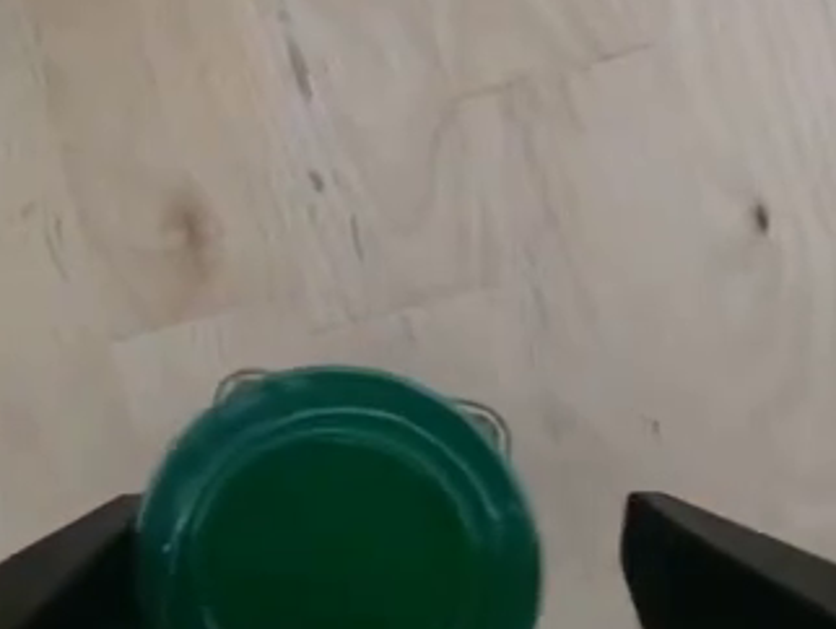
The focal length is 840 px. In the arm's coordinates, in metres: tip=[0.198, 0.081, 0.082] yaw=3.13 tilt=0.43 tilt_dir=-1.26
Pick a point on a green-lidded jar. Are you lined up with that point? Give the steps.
Green-lidded jar: at (341, 567)
Going straight down, the gripper lands at: (389, 527)
Offset right in the image ≈ -0.004 m
Offset up in the image ≈ -0.001 m
Image right, in the arm's axes = (cos(yaw), sin(yaw)) = (cos(3.13), sin(3.13)) = (-1.000, 0.012)
Image up, in the arm's axes = (-sin(yaw), cos(yaw)) = (-0.012, -1.000)
Move = offset right × image right + offset up × image up = -0.004 × (-1.000, 0.012) + (-0.001) × (-0.012, -1.000) = (0.004, 0.001) m
Goal = tip + move = (0.198, 0.081) + (0.004, 0.001) = (0.202, 0.082) m
Length of the move = √(0.004² + 0.001²) = 0.004 m
Lined up (within 0.02 m)? 0.004 < 0.02, so yes
